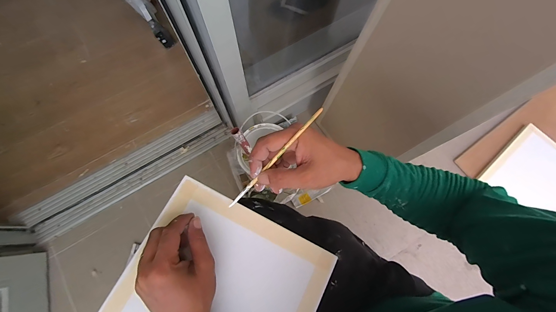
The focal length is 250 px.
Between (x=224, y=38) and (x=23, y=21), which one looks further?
(x=23, y=21)

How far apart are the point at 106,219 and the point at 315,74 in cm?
87.5

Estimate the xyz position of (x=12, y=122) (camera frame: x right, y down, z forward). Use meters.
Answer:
(-0.954, -0.121, 0.885)

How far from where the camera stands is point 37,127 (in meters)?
0.880

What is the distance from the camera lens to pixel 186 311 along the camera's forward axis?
0.282 meters

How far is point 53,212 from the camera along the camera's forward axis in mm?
820

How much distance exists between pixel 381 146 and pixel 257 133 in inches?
13.60

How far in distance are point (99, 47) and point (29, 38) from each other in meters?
0.323

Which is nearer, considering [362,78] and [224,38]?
[224,38]

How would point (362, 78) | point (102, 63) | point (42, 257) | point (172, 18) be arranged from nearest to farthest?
point (172, 18), point (362, 78), point (42, 257), point (102, 63)

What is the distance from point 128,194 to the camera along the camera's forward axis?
0.874m

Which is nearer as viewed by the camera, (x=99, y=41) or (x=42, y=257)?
(x=42, y=257)

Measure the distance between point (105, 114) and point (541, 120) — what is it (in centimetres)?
160.8

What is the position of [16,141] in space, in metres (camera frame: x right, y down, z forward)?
(-0.905, -0.051, 0.853)

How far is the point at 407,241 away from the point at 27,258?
121.6cm

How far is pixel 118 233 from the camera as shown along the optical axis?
85.4 cm

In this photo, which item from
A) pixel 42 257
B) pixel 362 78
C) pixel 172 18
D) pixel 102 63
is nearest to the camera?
pixel 172 18

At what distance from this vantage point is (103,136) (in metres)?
0.899

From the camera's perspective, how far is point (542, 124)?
0.904m

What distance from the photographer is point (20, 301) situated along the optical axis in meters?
0.705

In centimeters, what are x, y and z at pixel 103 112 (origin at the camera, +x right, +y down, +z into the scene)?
(-64.4, -16.1, 90.7)

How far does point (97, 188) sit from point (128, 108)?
0.301 m

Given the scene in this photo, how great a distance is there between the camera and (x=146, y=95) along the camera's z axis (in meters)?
0.913
